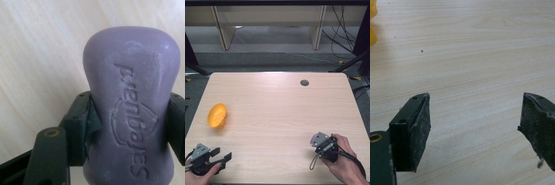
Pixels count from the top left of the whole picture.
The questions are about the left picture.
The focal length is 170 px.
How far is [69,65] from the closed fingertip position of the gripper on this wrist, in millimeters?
73

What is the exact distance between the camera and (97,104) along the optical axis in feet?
0.261

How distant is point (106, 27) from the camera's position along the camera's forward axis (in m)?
0.175

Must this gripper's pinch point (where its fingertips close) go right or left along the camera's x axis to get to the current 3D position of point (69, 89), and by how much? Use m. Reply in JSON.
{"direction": "left", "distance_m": 0.043}

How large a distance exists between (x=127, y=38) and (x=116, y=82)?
1.9cm

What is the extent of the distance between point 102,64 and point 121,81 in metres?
0.011

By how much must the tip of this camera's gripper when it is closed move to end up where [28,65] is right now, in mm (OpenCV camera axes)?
(-76, -30, 38)

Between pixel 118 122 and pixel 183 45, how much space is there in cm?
18.7

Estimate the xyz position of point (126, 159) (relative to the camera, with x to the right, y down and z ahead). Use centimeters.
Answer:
(1.6, 3.0, 7.5)

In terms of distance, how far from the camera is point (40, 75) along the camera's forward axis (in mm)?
151

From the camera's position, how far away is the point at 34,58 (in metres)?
0.151

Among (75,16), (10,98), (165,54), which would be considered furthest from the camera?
(75,16)

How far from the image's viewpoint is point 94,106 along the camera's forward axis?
83 mm

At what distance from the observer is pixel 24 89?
0.146 m

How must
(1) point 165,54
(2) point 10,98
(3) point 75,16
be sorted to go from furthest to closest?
1. (3) point 75,16
2. (2) point 10,98
3. (1) point 165,54

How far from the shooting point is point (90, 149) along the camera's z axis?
8.3 cm

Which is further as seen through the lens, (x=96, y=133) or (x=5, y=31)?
(x=5, y=31)

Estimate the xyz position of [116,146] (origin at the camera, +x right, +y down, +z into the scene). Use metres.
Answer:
(0.011, 0.025, 0.076)

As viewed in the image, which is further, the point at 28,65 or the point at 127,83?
the point at 28,65

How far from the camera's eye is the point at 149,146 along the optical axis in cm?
7.4

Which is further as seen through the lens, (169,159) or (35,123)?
(35,123)

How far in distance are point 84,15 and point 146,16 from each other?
0.076 m

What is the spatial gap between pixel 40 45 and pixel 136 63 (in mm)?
110

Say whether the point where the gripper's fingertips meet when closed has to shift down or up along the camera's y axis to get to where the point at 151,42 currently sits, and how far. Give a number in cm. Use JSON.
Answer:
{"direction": "up", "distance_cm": 2.7}

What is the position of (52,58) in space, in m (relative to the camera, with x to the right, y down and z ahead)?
(-0.036, -0.030, 0.156)

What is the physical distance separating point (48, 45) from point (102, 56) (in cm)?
9.9

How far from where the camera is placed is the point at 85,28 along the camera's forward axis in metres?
0.167
